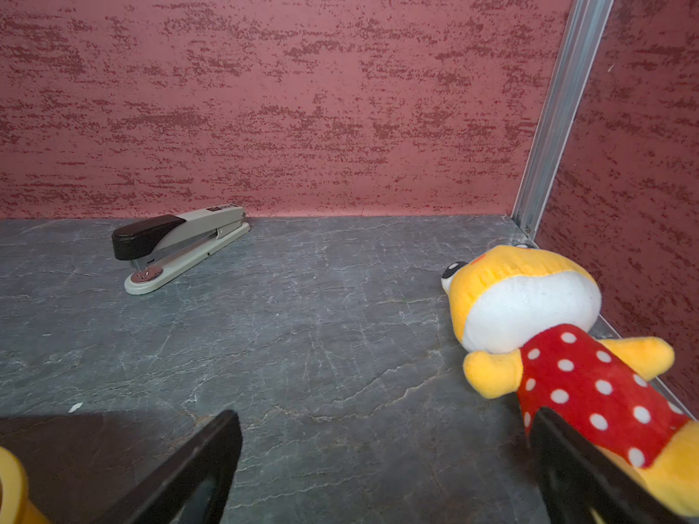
**Question:** how far in front of the tool tip is the plush toy near (536,312), along the approach
**Answer:** 10.9 centimeters.

**Question:** Where does the plush toy near (536,312) sit laterally compared with the fingertips?
**Answer:** Right 10.7 centimeters.

